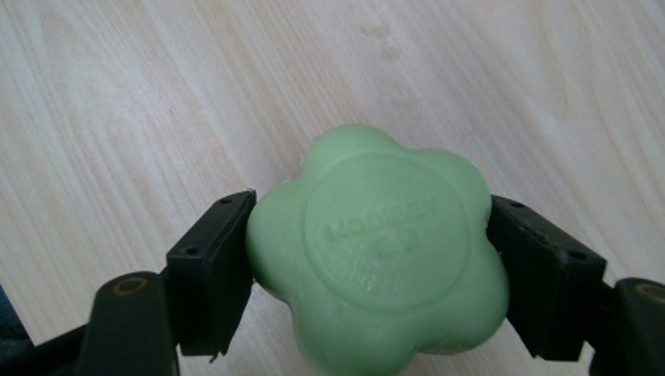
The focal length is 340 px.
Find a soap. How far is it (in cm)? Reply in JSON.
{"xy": [341, 257], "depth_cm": 6.7}
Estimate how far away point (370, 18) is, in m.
0.143
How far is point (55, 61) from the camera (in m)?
0.141
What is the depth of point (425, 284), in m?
0.067
